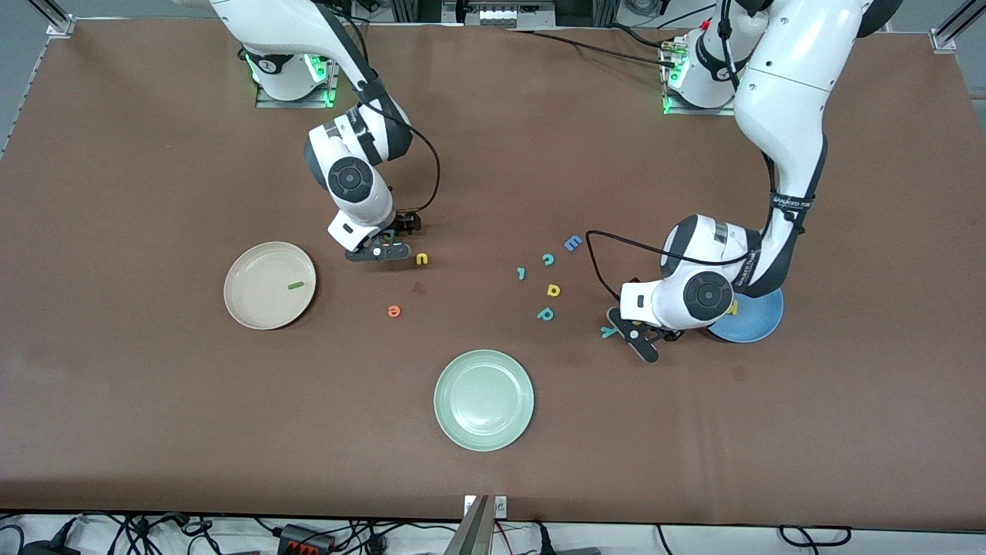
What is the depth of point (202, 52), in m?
1.314
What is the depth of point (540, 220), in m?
1.163
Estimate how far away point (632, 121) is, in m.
1.250
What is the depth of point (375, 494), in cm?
97.3
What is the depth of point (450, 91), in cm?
126.4
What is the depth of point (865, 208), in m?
1.169
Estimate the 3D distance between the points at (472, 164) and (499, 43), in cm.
36.2
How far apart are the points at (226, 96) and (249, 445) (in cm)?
86.2
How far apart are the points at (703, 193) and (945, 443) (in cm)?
69.2
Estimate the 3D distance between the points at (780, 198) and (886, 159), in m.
0.733
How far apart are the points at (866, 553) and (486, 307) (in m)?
0.864
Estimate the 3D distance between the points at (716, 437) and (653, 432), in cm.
12.3
